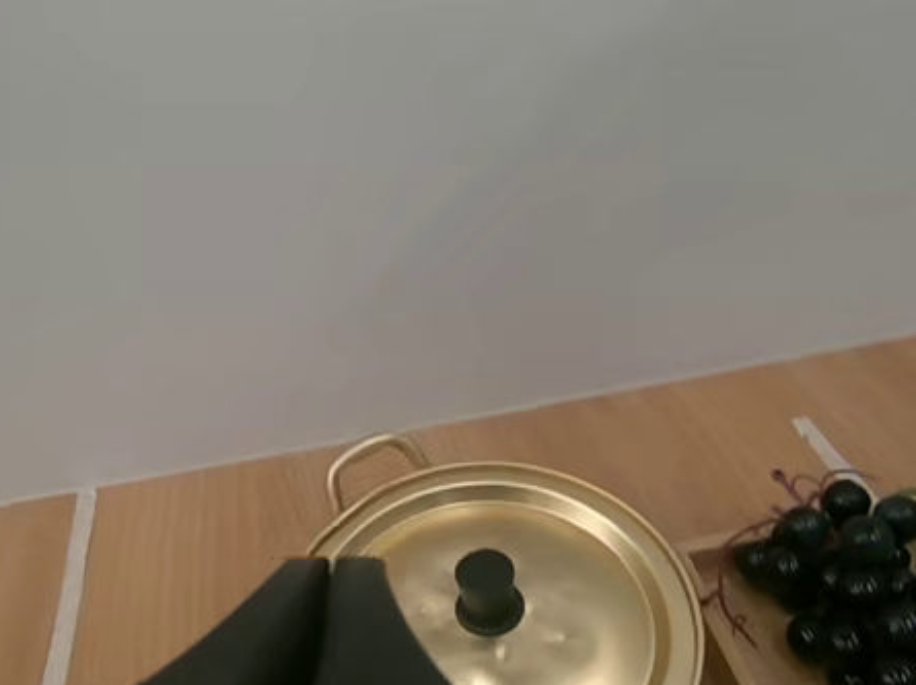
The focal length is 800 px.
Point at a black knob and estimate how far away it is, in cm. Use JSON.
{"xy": [490, 605], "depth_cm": 30.8}
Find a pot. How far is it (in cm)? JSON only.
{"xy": [550, 601], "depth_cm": 32.7}
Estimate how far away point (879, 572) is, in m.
0.344
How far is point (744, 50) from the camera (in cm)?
40.6
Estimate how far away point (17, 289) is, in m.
0.419
